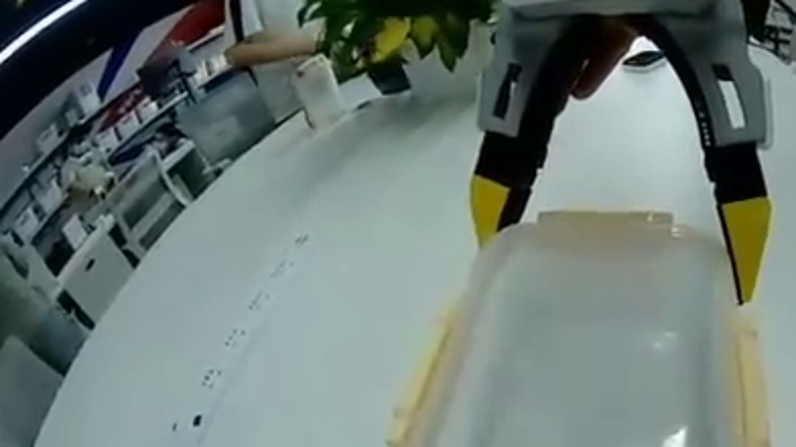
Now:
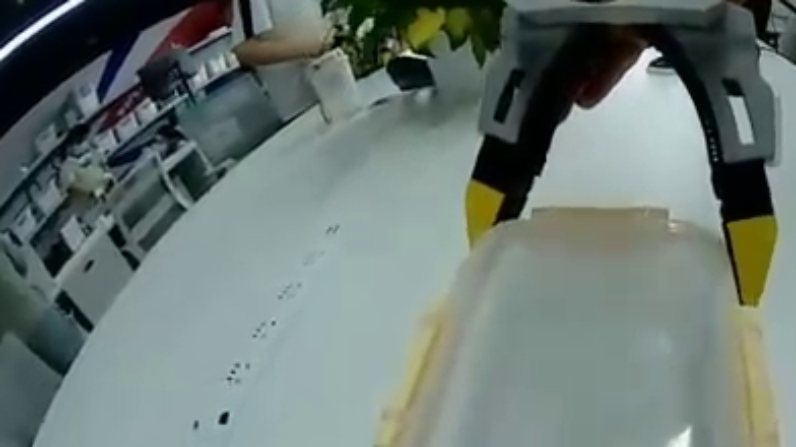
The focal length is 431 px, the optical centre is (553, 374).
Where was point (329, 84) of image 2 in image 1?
[314, 89]
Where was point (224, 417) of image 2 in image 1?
[197, 420]
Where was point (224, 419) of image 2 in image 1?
[197, 422]
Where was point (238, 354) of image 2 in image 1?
[212, 361]
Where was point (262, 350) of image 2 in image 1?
[234, 357]
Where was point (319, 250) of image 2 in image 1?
[289, 261]
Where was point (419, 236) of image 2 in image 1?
[375, 247]
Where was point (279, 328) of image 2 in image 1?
[249, 336]
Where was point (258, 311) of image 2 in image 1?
[234, 320]
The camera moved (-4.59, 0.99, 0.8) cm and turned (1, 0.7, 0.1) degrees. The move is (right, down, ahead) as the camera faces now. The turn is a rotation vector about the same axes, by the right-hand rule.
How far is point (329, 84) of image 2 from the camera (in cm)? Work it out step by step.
Same point in image 1: (314, 89)
Lens distortion: too large to triangulate
Depth by eye ≈ 57.3 cm
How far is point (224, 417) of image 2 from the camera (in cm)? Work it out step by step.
Same point in image 1: (197, 420)
Lens distortion: too large to triangulate
Depth by eye ≈ 23.7 cm
